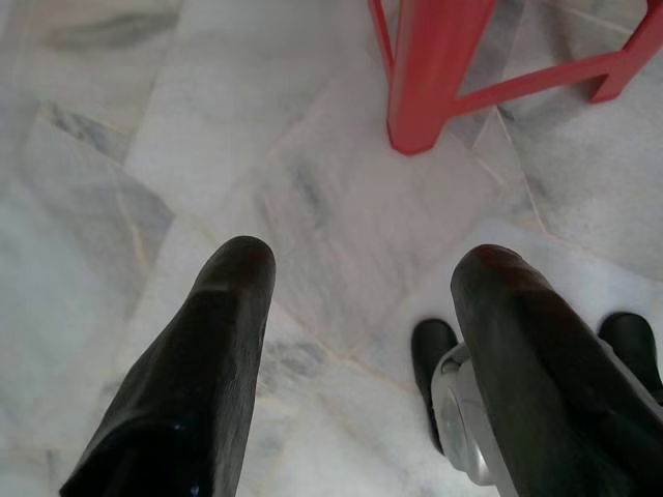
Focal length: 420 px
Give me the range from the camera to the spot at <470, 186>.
roughly 62.4 cm
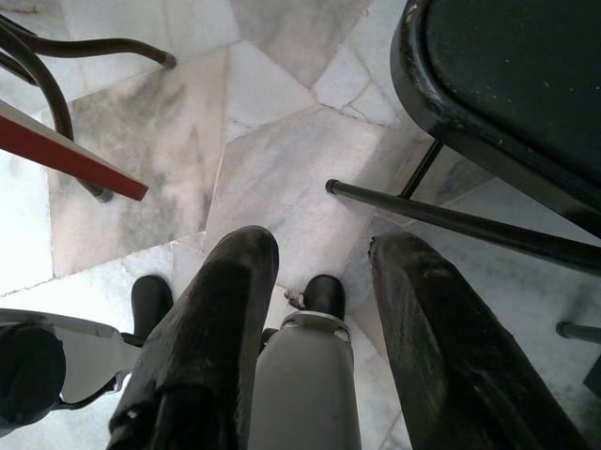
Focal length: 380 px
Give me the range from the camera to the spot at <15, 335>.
roughly 31.7 cm
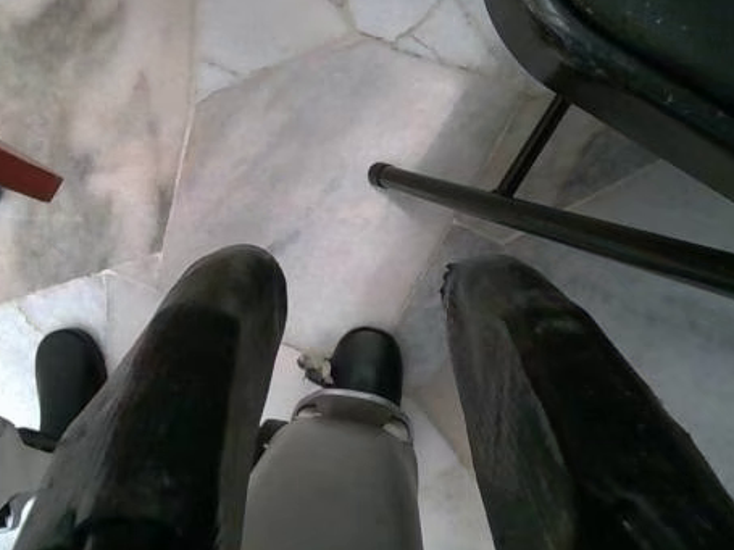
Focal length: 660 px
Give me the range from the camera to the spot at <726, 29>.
roughly 22.7 cm
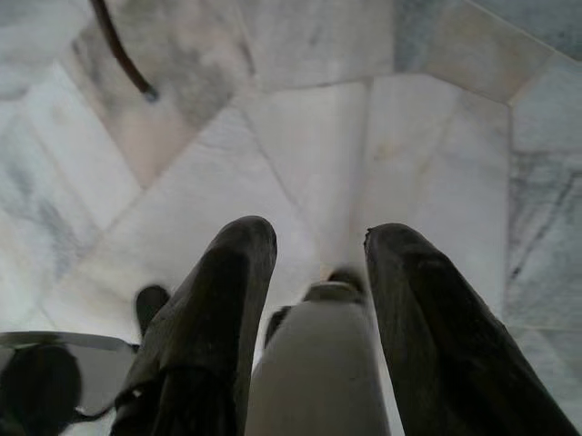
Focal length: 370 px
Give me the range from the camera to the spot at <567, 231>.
roughly 61.0 cm
